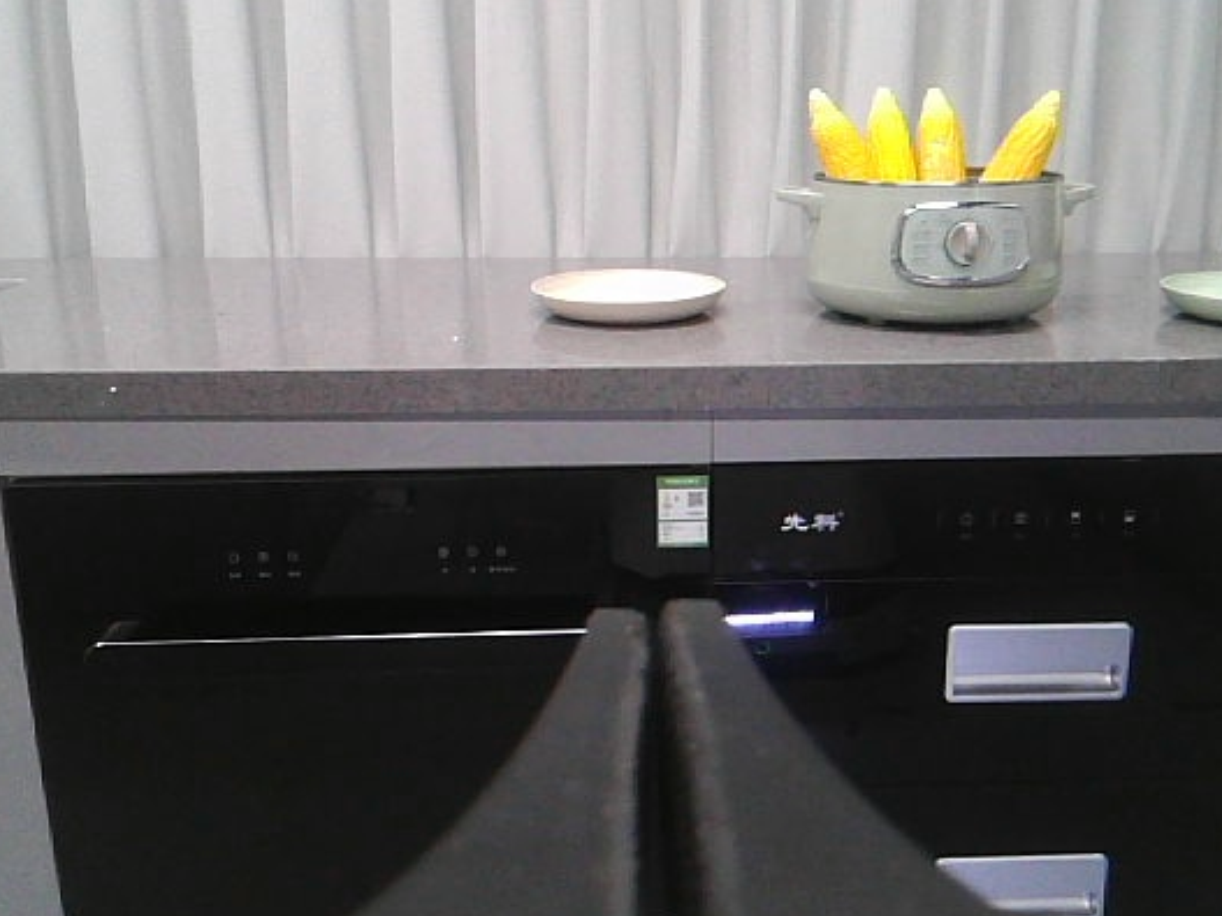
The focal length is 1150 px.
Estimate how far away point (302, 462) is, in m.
0.945
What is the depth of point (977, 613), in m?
1.007
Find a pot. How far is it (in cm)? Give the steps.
Location: (968, 251)
Endpoints: (934, 184), (936, 324)
Size in the image = √((936 - 934)² + (324 - 184)²) = 140 px
True size ≈ 12.2 cm
Distance from the camera = focal length · true size / size in the image = 1150 · 12.2 / 140 = 100.2 cm
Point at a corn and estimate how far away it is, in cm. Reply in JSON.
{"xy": [1019, 158], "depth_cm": 110.0}
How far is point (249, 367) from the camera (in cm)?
93.5
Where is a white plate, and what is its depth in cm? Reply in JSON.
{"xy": [627, 304], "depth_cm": 105.1}
